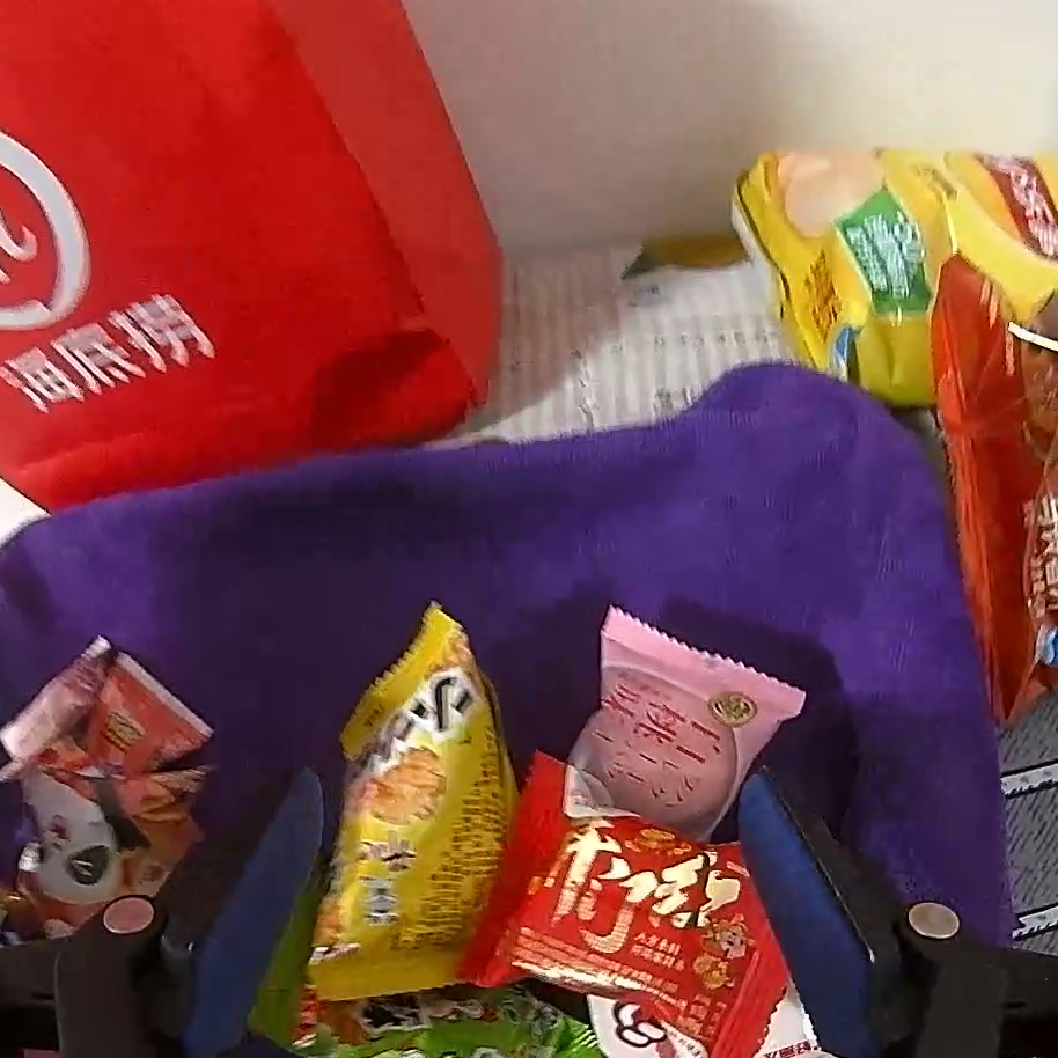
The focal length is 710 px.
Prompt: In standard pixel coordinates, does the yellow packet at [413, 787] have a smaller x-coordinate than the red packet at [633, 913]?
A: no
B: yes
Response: B

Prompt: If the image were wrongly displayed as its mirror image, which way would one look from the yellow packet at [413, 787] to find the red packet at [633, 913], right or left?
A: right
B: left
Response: B

